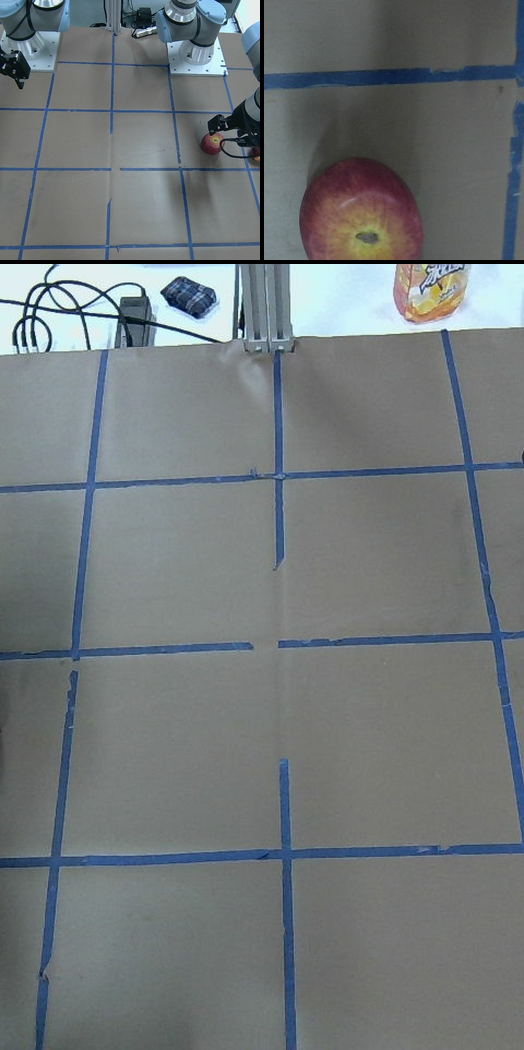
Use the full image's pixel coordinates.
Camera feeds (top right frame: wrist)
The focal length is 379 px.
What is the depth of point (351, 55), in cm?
24.0
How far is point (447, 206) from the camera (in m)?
0.28
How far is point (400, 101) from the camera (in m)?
0.25
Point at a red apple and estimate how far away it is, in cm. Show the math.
Position in the image: (361, 222)
Edge pixels: (302, 243), (416, 205)
Span in pixels = sqrt((416 - 302)^2 + (243 - 205)^2) = 120 px
Physical span ≈ 6.9 cm
Distance from the camera = focal length * physical span / span in pixels = 379 * 6.9 / 120 = 21.8 cm
